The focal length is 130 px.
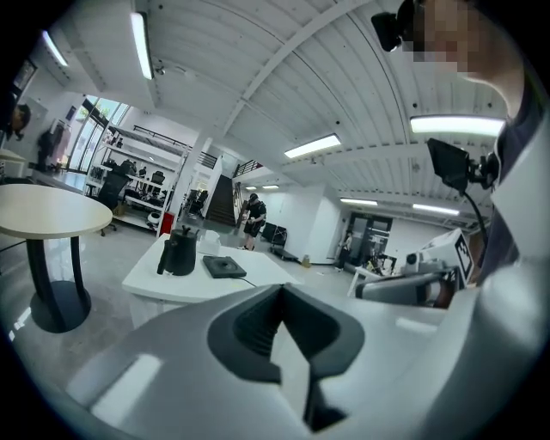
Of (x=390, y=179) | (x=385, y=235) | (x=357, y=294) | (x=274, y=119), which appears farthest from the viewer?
(x=385, y=235)

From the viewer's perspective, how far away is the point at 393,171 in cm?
211.1

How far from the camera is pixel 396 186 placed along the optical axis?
250.4 centimetres

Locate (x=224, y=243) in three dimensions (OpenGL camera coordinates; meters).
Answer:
(-1.471, -0.653, -3.407)

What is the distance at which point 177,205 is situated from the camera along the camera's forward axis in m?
2.582

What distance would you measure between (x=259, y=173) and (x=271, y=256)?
3.238 meters

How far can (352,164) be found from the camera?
256.2 centimetres

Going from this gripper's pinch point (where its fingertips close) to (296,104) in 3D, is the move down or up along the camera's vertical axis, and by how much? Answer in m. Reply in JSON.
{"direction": "up", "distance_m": 1.806}

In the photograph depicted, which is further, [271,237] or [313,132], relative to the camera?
[271,237]

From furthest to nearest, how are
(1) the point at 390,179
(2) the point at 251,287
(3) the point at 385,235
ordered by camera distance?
(3) the point at 385,235 → (1) the point at 390,179 → (2) the point at 251,287

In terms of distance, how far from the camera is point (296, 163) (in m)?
3.381

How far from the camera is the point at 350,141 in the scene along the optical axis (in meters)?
1.926

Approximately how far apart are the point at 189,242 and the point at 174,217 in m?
2.957

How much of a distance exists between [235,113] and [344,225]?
5.215 meters

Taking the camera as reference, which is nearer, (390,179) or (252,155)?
(390,179)

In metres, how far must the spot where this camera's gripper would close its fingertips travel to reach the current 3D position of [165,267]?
0.504

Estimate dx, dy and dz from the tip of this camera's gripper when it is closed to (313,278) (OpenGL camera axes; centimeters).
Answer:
(89.9, -144.0, -300.2)

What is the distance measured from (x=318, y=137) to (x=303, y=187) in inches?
96.90

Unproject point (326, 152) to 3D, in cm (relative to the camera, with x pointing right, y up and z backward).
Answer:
(104.7, 147.3, -254.2)

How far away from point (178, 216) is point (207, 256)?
124.67 inches

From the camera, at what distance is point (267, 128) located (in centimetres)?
236.6

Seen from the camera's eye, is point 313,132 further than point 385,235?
No

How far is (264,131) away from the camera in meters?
2.518

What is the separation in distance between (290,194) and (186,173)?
11.810ft

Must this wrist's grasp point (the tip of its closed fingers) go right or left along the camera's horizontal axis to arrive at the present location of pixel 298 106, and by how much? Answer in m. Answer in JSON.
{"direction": "right", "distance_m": 0.307}

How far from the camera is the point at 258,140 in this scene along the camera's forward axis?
290.5cm

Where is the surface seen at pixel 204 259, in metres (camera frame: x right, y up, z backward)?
(-0.360, -0.193, -0.576)
